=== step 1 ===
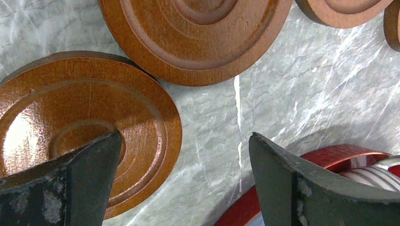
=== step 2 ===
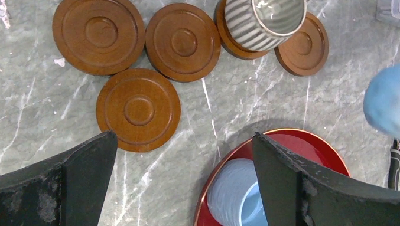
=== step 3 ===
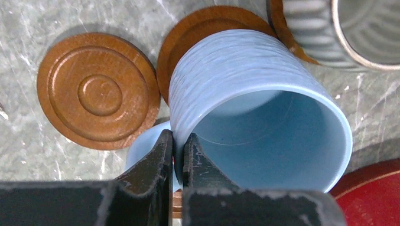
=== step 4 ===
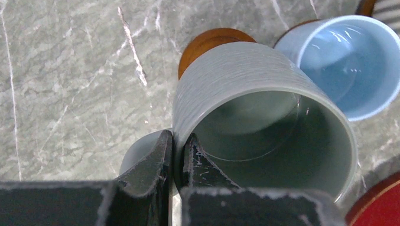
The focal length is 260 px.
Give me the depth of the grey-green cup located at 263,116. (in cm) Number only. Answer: 18.3
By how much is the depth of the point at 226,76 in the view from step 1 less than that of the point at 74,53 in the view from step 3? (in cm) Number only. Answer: 5.4
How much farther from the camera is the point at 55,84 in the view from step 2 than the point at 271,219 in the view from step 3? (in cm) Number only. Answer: 26.9
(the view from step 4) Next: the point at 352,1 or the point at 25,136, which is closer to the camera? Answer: point at 352,1
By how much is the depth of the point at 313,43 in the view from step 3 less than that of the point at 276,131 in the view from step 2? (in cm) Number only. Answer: 23.7
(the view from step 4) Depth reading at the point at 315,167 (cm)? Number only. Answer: 15.3
